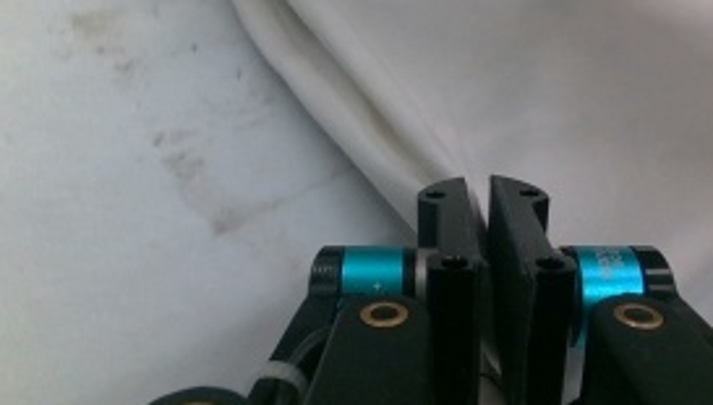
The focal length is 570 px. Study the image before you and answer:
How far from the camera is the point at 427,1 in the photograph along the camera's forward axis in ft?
0.55

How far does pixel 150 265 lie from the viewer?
11.9 centimetres

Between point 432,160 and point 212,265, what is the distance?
2.01 inches

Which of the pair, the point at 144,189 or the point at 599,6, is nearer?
the point at 144,189

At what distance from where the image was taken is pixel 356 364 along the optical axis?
0.210 feet

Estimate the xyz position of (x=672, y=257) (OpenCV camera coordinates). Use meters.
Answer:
(0.079, 0.014, 0.132)

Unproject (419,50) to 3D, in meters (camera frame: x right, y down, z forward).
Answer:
(0.018, -0.042, 0.159)

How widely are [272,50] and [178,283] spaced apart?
63 millimetres

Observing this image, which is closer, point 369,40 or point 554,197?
point 554,197

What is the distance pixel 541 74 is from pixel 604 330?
0.11 meters

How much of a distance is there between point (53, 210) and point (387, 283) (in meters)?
0.08

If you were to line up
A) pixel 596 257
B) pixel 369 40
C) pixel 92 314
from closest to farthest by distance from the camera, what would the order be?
pixel 596 257
pixel 92 314
pixel 369 40

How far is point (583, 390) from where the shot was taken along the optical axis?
0.07 meters

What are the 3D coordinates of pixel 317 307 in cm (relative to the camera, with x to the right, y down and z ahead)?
(-0.5, 1.5, 8.3)

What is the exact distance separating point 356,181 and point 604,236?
0.06 metres

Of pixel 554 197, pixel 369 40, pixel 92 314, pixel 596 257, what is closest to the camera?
pixel 596 257

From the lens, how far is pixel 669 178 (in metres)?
0.15

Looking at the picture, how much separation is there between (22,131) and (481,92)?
10.9 cm

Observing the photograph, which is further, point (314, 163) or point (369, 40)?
point (369, 40)

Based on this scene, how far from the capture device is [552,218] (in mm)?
128

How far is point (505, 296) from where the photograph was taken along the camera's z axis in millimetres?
88

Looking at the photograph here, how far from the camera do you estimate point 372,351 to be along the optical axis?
6.6 centimetres

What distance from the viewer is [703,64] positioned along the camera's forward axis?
172 mm
